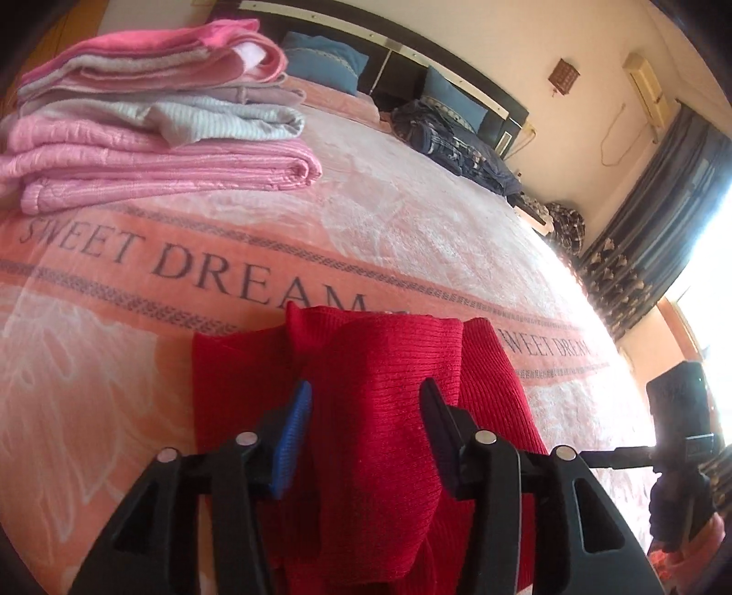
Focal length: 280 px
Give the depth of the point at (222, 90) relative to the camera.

It's about 0.218 m away.

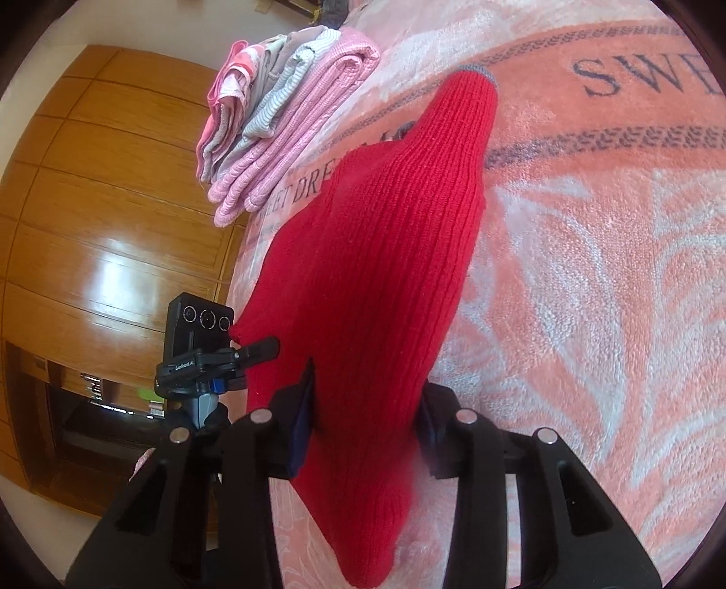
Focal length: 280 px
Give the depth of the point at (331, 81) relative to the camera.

It's about 0.321 m away.

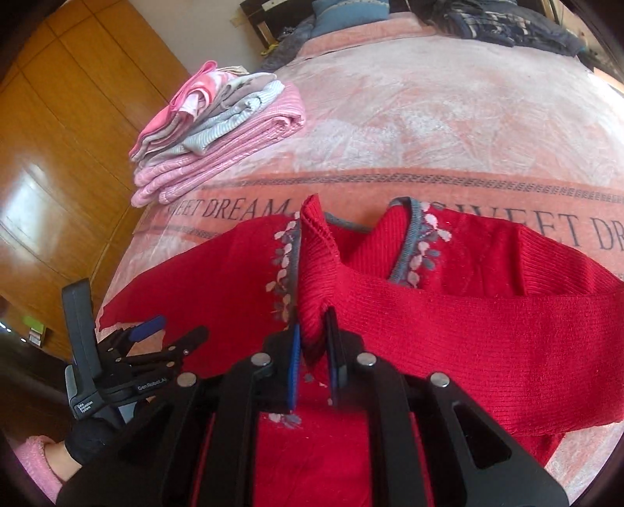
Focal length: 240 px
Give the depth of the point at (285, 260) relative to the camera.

It's about 0.259 m away.

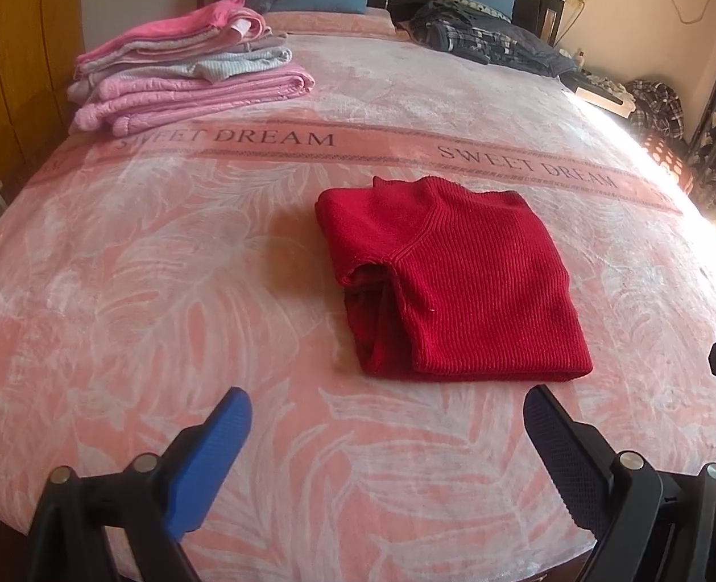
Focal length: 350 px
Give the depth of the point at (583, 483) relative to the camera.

It's about 0.064 m away.

